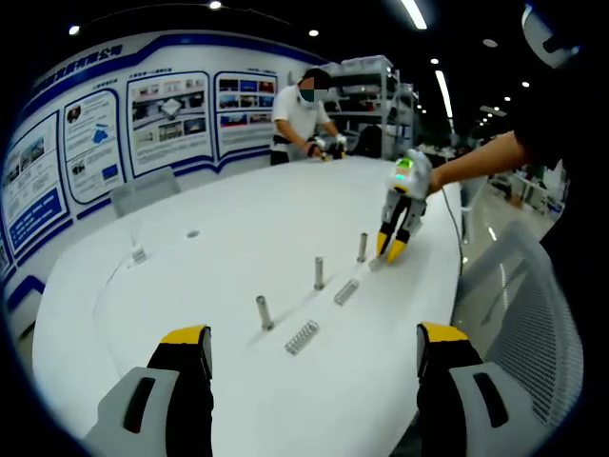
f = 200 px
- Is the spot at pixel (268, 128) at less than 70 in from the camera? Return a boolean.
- false
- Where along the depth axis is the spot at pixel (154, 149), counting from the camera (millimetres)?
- about 1441 mm
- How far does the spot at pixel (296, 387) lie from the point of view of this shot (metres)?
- about 0.176 m
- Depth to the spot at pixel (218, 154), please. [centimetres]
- about 205.9 cm
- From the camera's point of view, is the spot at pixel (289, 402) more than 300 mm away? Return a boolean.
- false
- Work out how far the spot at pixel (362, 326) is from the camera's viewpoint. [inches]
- about 9.9 in
